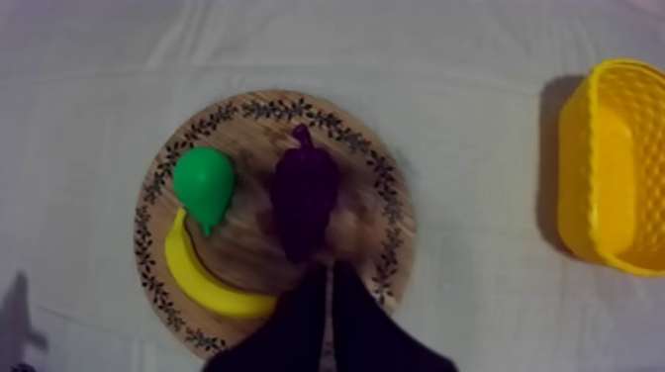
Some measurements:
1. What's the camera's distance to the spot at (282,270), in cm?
Approximately 38.3 cm
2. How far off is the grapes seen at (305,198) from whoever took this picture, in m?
Approximately 0.345 m
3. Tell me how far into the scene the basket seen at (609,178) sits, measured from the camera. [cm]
Approximately 38.9 cm
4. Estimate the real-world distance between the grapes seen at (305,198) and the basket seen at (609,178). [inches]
Approximately 14.3 in
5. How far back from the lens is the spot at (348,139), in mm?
Approximately 392 mm
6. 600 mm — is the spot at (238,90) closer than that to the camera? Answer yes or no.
Yes
